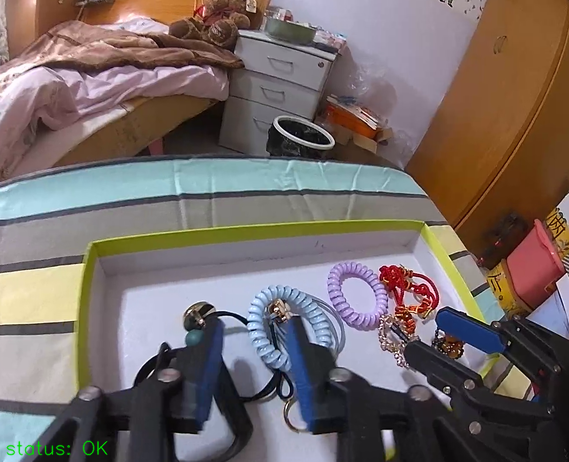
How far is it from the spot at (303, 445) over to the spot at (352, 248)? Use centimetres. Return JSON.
{"result_cm": 15.6}
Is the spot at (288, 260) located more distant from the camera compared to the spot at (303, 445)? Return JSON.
{"result": true}
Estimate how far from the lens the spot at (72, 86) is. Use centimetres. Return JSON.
{"result_cm": 41.6}
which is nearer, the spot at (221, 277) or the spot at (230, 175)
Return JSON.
{"result": "spot at (221, 277)"}
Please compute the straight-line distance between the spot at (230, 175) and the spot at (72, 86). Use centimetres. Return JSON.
{"result_cm": 55.8}
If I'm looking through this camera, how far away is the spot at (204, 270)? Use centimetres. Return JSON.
{"result_cm": 17.1}
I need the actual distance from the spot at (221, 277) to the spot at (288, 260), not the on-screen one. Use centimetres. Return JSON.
{"result_cm": 5.2}
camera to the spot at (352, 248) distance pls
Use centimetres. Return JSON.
{"result_cm": 22.1}
